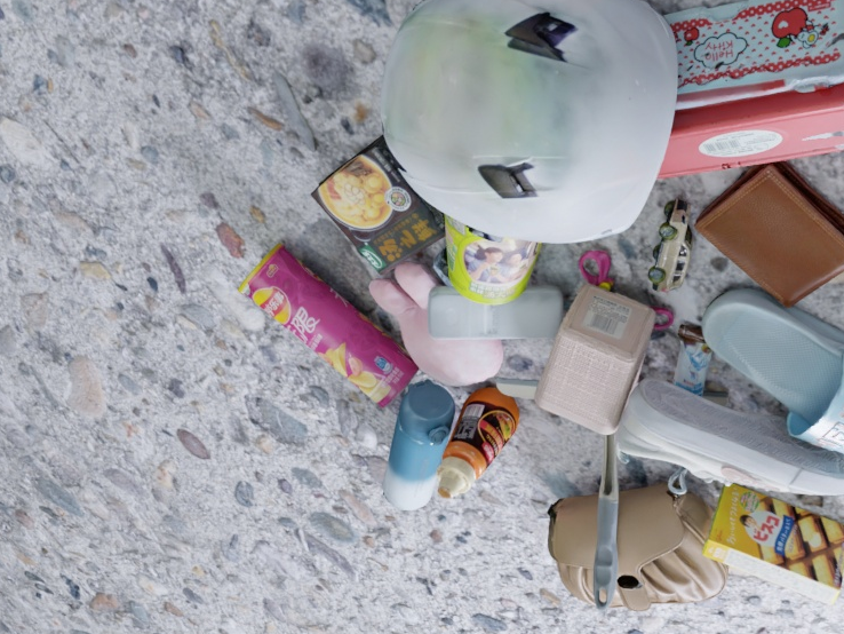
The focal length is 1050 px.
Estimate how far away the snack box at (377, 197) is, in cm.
106.5
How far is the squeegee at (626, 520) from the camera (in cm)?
112.0
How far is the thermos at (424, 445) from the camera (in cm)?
121.7
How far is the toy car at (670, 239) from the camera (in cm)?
95.7
